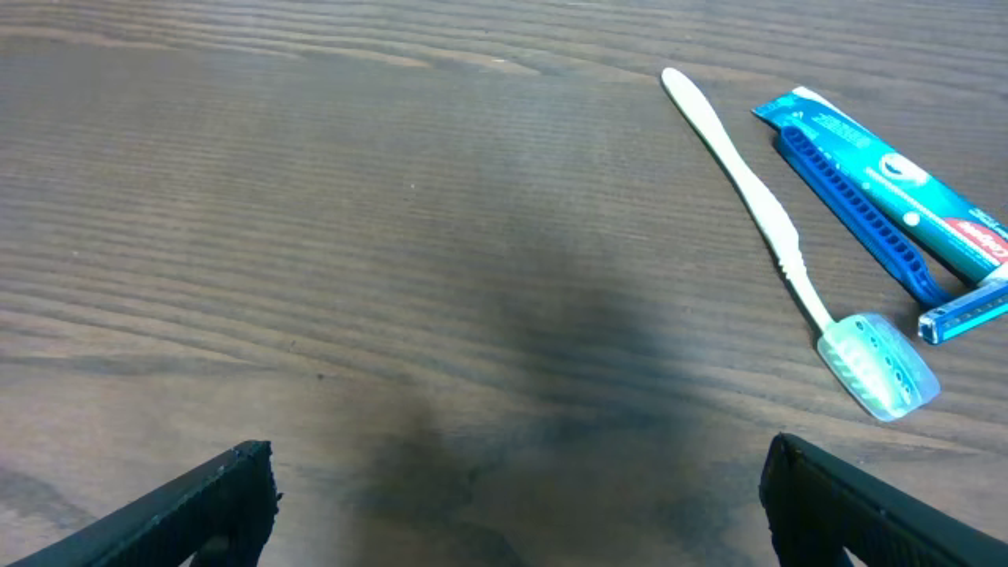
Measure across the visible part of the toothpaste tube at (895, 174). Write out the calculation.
Physical span ≈ 2.3 cm
Endpoints: (873, 202), (908, 159)
Span in pixels = √((908 - 873)² + (202 - 159)²) = 55 px
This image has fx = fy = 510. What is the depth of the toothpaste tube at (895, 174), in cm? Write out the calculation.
Depth = focal length · physical span / span in pixels = 510 · 2.3 / 55 = 21.3 cm
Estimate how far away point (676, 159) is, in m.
0.244
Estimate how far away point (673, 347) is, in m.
0.197
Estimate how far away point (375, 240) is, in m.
0.225
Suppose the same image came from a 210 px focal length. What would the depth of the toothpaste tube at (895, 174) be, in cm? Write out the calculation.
Depth = focal length · physical span / span in pixels = 210 · 2.3 / 55 = 8.8 cm
